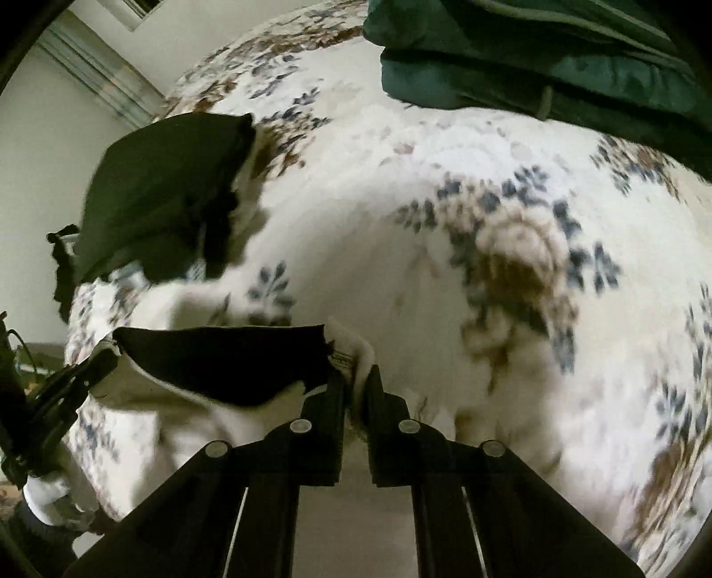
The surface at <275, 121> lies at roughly 37.7 cm from the camera.
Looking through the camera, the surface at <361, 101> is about 33.5 cm away.
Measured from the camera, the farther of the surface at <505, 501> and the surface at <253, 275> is the surface at <253, 275>.
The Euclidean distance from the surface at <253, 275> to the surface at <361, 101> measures 30.4 cm.
